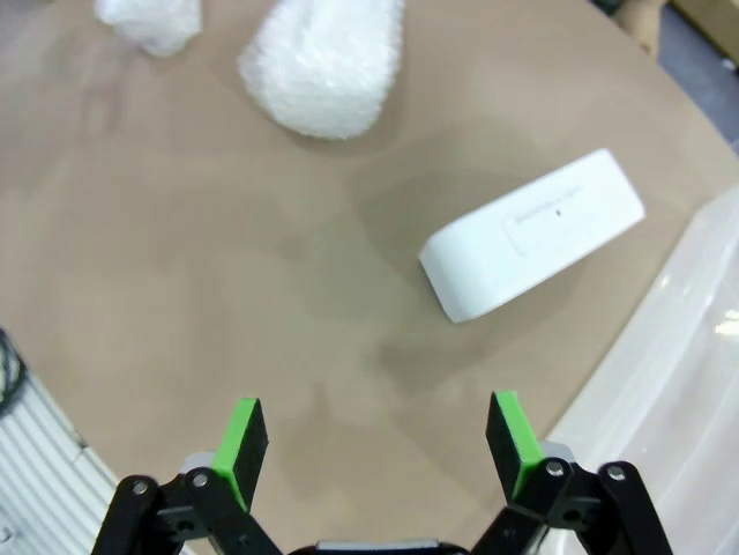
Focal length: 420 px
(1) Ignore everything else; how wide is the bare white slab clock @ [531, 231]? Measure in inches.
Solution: Approx. 1.9 inches.
